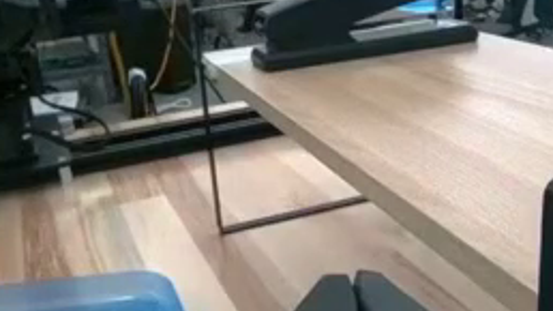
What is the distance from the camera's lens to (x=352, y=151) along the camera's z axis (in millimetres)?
288

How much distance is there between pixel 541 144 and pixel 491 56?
7.25 inches

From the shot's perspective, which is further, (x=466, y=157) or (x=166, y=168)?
(x=166, y=168)

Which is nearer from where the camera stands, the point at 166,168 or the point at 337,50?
the point at 337,50

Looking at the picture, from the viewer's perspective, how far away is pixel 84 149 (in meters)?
0.785

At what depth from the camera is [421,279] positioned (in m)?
0.470

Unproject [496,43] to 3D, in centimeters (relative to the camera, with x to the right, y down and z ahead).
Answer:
(15.3, -7.7, 48.1)

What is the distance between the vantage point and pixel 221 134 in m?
0.815

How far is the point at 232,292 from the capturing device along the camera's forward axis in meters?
0.483

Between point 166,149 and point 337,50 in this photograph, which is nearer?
point 337,50

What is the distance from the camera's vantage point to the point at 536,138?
28.0cm

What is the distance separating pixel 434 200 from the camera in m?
0.234

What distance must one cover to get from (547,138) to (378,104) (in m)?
0.096

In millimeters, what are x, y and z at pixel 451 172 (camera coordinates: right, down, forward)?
(65, 6, 254)

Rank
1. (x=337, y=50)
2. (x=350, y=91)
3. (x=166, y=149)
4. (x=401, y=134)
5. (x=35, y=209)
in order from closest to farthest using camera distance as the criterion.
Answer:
(x=401, y=134), (x=350, y=91), (x=337, y=50), (x=35, y=209), (x=166, y=149)

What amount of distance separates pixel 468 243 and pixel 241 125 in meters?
0.636

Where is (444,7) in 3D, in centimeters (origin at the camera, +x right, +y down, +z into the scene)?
(12.5, -10.9, 51.6)

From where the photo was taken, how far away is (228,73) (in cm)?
46.6

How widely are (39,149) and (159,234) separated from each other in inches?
9.52

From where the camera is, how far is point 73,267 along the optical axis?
545 mm

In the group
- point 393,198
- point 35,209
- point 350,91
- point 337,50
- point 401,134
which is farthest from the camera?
point 35,209

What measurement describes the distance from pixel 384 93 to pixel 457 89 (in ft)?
0.128

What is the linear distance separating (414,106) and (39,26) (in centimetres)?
35.2
